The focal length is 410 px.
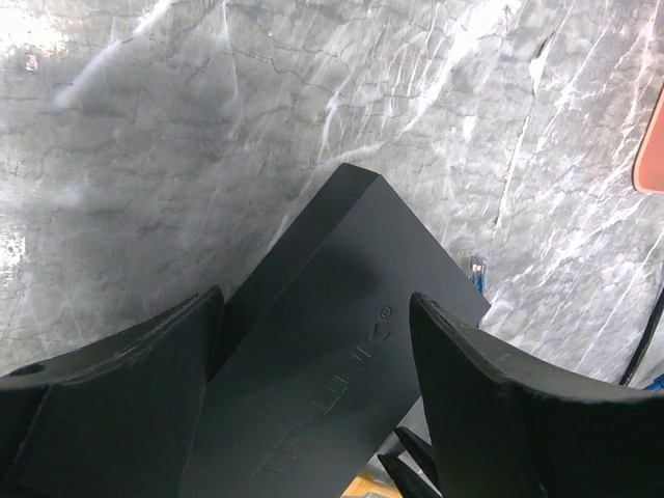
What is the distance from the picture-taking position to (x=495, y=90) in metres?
0.18

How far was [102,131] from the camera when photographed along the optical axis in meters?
0.12

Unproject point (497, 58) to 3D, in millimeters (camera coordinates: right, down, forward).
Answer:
(73, -85, 177)

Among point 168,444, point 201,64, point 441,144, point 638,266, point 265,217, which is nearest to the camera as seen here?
point 168,444

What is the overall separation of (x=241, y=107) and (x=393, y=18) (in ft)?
0.22

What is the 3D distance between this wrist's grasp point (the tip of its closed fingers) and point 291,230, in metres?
0.03

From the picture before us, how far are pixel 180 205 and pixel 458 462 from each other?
110mm

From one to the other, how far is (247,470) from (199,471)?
1.9 cm

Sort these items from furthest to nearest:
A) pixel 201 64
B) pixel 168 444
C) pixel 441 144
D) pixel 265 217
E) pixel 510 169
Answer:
1. pixel 510 169
2. pixel 441 144
3. pixel 265 217
4. pixel 201 64
5. pixel 168 444

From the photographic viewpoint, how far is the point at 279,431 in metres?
0.15

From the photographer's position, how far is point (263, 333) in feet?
0.44

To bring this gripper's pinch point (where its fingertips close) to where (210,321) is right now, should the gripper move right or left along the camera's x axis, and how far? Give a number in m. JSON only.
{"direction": "left", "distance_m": 0.034}

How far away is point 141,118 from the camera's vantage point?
121mm

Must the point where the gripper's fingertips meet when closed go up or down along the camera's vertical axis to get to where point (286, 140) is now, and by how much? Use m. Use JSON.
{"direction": "up", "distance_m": 0.057}

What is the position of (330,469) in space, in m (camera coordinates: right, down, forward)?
(0.000, 0.095, 0.176)

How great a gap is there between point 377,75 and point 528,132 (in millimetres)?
96

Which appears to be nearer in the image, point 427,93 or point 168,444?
point 168,444

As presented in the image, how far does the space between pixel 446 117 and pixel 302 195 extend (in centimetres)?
7.4

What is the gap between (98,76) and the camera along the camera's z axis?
11.3 centimetres

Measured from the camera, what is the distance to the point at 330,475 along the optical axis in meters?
0.18

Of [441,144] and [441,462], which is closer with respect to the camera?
[441,462]

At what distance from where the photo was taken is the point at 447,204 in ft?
0.63

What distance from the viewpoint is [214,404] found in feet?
0.44

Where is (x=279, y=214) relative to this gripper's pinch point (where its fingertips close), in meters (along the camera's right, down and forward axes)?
(-0.013, -0.032, 0.004)

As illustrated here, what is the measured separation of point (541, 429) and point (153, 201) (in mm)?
122

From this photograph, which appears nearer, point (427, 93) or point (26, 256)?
point (26, 256)

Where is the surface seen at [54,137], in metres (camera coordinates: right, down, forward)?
(-0.078, -0.032, 0.113)
